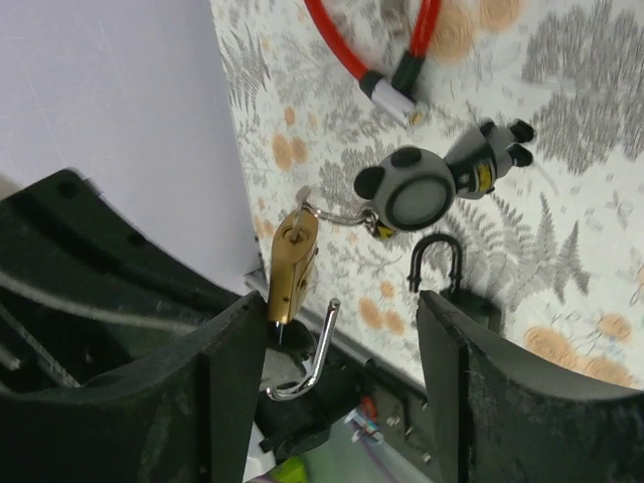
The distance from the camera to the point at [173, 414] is 70 mm.
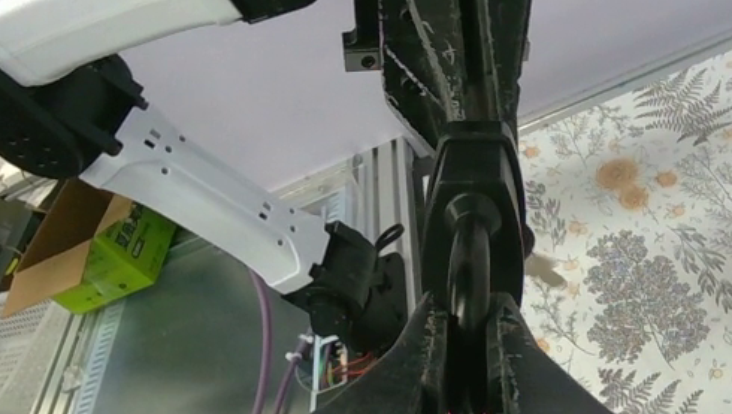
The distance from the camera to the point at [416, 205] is 815 mm.
